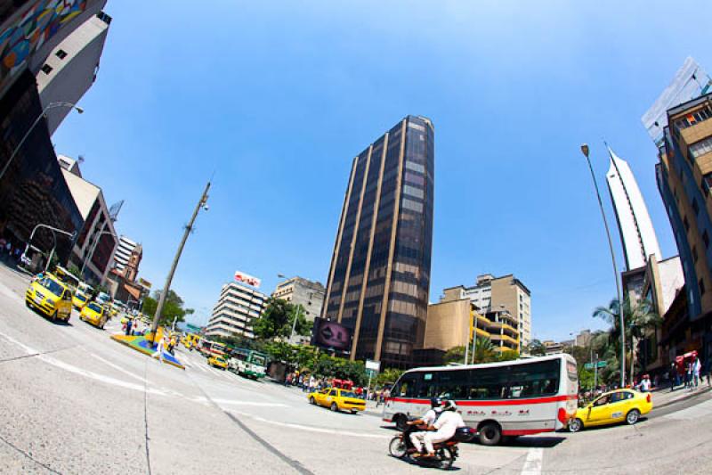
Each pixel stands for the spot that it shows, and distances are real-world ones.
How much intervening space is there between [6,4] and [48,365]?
37403mm

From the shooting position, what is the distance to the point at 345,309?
76.1m

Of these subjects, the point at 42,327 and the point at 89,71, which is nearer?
the point at 42,327

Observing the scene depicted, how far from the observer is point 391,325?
6350cm

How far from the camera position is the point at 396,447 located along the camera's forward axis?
7.48 metres

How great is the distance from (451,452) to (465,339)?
216 ft

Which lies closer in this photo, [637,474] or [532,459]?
[637,474]

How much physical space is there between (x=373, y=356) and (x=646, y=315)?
4057 cm

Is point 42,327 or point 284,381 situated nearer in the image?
point 42,327

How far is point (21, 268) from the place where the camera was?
40.7m

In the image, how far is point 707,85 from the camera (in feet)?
173

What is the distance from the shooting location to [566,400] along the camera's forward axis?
11.3 meters

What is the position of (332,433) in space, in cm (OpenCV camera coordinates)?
(-63, 521, 910)

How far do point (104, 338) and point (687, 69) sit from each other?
9526 centimetres

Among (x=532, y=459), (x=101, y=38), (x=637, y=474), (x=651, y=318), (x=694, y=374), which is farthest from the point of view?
(x=101, y=38)

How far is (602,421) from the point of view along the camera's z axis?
13.6 meters

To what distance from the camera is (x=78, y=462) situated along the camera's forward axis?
10.3ft

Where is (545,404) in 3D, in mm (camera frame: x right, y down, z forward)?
(6258, 5507, 11328)

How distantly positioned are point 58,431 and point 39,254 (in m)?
67.8

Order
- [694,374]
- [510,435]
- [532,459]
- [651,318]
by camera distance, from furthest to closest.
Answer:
[651,318] → [694,374] → [510,435] → [532,459]

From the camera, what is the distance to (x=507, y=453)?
9367 mm

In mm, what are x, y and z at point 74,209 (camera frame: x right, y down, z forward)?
(-51555, -5050, 62656)

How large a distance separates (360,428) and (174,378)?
727 cm
